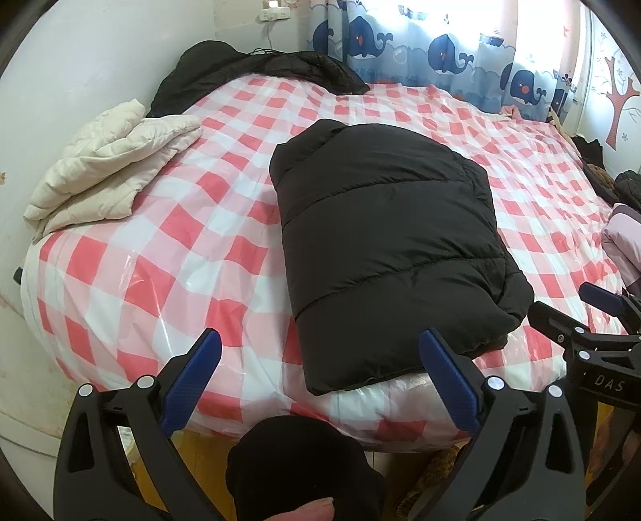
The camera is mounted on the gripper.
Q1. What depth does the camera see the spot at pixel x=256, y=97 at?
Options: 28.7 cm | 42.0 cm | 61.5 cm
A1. 61.5 cm

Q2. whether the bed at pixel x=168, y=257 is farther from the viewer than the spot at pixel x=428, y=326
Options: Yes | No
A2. Yes

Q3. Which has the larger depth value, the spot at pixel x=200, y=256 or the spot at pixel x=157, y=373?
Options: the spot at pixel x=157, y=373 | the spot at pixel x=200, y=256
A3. the spot at pixel x=200, y=256

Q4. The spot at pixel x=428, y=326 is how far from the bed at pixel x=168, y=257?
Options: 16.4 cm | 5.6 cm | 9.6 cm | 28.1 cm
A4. 28.1 cm

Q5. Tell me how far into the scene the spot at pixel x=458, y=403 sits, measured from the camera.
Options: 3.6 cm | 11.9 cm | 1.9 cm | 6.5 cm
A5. 6.5 cm

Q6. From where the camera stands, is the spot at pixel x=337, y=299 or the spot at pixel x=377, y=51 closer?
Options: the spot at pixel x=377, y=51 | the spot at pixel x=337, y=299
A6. the spot at pixel x=337, y=299

